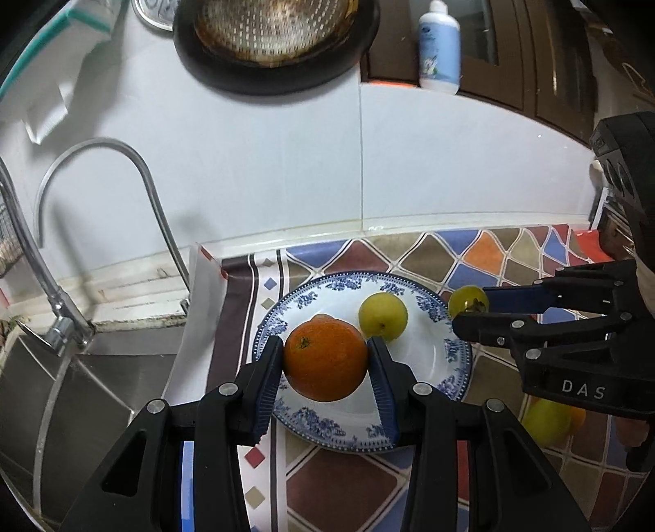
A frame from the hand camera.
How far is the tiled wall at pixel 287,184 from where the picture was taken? 29.9 cm
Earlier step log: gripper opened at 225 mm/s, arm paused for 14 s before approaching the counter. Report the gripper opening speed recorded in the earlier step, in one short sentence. The gripper opened at 225 mm/s.
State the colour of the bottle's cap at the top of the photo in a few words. The cap is white.
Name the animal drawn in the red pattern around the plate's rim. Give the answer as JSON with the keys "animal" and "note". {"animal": null, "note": "The pattern on the plate's rim is blue, not red, and it looks floral rather than showing an animal."}
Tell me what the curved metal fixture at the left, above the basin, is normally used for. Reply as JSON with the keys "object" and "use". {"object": "faucet", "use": "dispensing water into the sink"}
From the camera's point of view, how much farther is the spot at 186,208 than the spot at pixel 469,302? 15.2 cm
